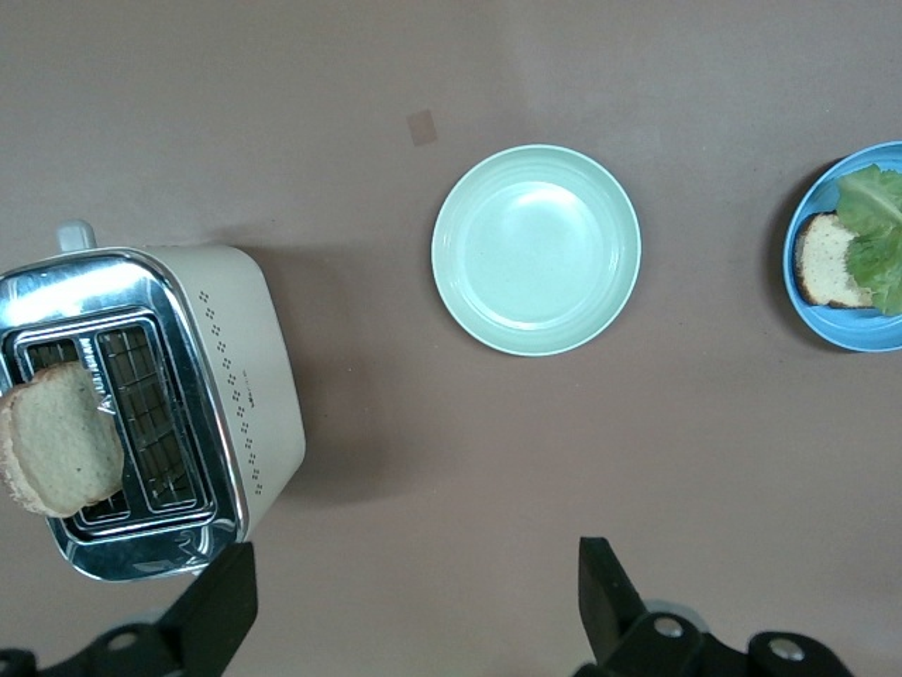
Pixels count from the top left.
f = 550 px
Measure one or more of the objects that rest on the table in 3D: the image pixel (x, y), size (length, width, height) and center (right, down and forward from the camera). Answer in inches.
1. mint green plate: [536, 250], [7.6, 7.6, 0.7], [3.2, -3.3, 21.0] in

